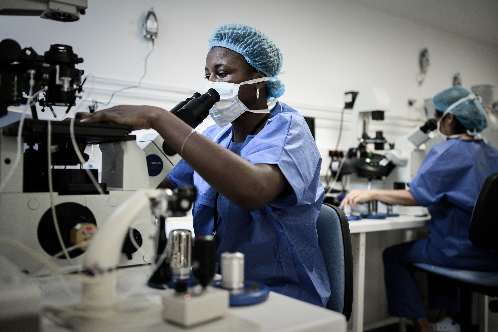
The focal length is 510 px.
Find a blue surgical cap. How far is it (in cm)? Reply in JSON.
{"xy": [252, 51], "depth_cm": 118.4}
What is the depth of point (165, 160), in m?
1.074
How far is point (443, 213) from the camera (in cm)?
173.8
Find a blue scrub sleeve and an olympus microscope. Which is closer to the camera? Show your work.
Blue scrub sleeve: at (289, 157), depth: about 101.2 cm
Olympus microscope: at (382, 157), depth: about 200.4 cm
Compare the depths: 101.2 < 200.4
Closer to the camera: blue scrub sleeve
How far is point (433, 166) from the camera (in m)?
1.715
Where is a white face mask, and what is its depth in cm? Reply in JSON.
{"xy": [232, 101], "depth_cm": 119.1}
